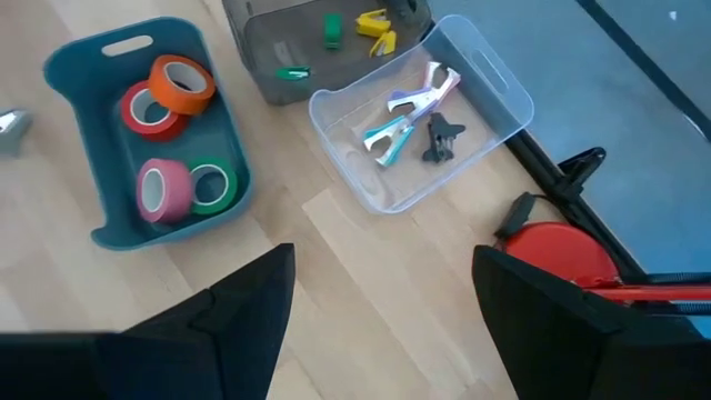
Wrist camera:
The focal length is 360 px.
the smoky grey bin at (261, 50) in-plane end effector correction ... 12.2 cm to the left; 7.1 cm up
shift to point the fingers at the tape at (180, 82) ... 19.5 cm to the left; 3.7 cm up
forward gap from the fingertips along the approach axis to the smoky grey bin at (261, 50) ... 36.9 cm
